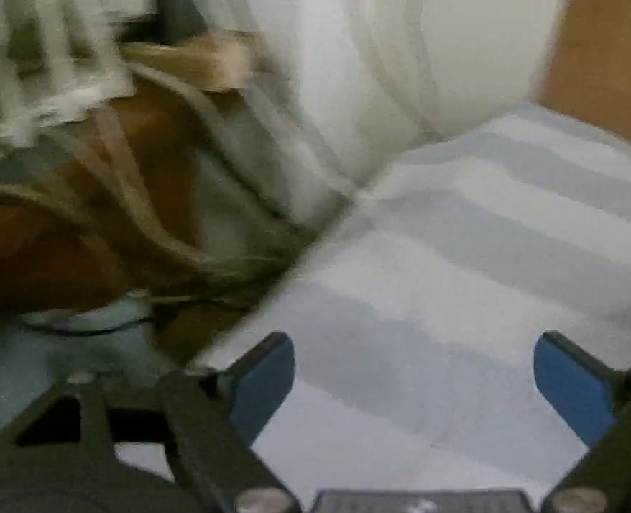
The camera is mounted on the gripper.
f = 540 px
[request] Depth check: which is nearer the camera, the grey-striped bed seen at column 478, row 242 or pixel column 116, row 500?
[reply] Pixel column 116, row 500
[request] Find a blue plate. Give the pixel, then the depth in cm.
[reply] No blue plate in this image
